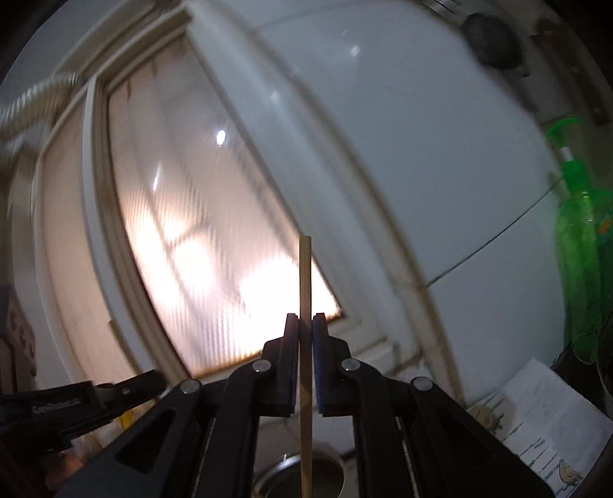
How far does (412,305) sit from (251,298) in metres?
0.25

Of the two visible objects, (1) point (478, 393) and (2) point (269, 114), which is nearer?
(1) point (478, 393)

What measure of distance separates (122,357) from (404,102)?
602 mm

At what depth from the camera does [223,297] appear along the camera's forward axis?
375 mm

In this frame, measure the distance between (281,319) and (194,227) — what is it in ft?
0.72

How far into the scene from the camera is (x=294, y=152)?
278 millimetres

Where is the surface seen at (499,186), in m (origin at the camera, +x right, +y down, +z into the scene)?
(0.183, -0.067, 0.156)

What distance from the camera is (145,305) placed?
358mm

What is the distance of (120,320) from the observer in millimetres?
291

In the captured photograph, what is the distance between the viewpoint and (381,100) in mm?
165

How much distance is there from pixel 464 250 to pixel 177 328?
456 millimetres

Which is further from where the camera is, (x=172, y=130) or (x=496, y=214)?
(x=172, y=130)

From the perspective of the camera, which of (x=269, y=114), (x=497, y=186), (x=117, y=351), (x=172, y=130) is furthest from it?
(x=172, y=130)

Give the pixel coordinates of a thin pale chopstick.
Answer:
(305, 276)

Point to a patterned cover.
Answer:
(548, 421)

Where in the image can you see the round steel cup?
(284, 477)

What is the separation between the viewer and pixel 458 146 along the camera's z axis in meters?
0.16

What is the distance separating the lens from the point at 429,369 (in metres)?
0.25

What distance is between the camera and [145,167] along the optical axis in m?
0.39

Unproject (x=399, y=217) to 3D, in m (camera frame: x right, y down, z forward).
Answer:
(0.072, -0.032, 0.167)

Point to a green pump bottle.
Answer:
(575,237)
